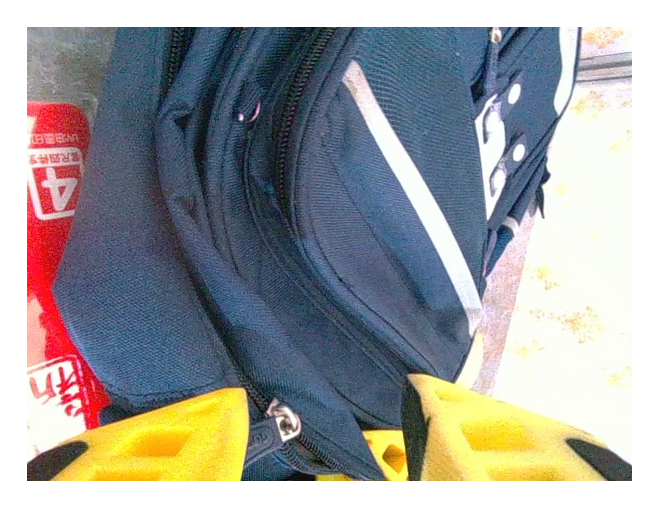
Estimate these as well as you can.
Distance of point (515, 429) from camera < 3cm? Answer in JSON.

{"answer": false}

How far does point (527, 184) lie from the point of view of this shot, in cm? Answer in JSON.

{"answer_cm": 40.5}

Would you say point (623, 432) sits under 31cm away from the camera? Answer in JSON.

{"answer": false}

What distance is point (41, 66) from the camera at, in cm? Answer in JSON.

{"answer_cm": 12.0}

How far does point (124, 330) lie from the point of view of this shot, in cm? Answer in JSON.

{"answer_cm": 11.2}

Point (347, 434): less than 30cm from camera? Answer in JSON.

{"answer": true}

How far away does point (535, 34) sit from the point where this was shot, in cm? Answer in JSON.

{"answer_cm": 29.0}

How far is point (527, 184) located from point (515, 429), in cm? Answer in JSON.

{"answer_cm": 39.0}

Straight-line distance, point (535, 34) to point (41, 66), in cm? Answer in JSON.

{"answer_cm": 31.4}

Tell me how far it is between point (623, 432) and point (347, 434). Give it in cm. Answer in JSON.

{"answer_cm": 59.5}

